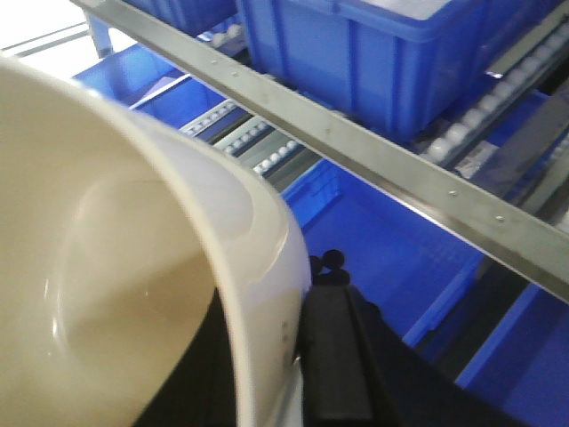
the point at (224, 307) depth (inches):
3.3
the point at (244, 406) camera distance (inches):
2.8
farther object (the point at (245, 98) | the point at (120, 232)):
point at (245, 98)
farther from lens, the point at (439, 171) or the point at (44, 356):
point at (439, 171)
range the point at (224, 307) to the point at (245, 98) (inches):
24.5
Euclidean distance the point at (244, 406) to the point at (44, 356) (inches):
5.1
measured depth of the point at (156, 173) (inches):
6.5
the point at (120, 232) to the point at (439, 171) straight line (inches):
16.1
